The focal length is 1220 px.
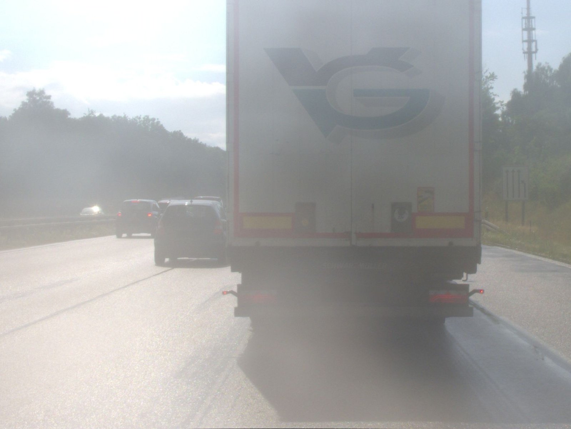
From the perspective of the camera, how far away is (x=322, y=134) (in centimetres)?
1202

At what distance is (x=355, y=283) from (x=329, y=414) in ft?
20.7

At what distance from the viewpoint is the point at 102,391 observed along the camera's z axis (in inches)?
386

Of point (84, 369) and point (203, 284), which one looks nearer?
point (84, 369)

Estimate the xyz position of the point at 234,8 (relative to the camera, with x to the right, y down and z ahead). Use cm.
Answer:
(-50, -199, 1194)

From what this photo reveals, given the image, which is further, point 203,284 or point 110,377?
point 203,284

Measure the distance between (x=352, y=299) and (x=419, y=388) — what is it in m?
2.41

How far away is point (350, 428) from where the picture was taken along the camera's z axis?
319 inches

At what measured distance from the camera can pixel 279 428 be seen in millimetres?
8319

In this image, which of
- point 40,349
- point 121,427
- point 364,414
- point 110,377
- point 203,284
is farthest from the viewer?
point 40,349

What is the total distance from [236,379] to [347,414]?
3315 mm

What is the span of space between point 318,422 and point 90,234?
42.3 metres

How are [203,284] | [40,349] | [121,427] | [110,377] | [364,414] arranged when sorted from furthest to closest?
[40,349] > [203,284] > [110,377] > [364,414] > [121,427]

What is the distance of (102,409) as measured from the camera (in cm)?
884

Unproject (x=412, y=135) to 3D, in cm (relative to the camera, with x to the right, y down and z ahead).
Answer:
(124, -77, 1196)

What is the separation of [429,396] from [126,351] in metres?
3.79

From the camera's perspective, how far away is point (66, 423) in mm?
8484

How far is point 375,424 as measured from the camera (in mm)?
8383

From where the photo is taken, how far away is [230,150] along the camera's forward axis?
39.3ft

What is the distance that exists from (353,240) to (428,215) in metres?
0.77

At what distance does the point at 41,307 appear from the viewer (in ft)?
55.5

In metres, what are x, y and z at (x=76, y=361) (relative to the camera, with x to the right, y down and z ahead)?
(-1.92, 1.34, 11.22)

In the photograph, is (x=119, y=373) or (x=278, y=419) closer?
(x=278, y=419)
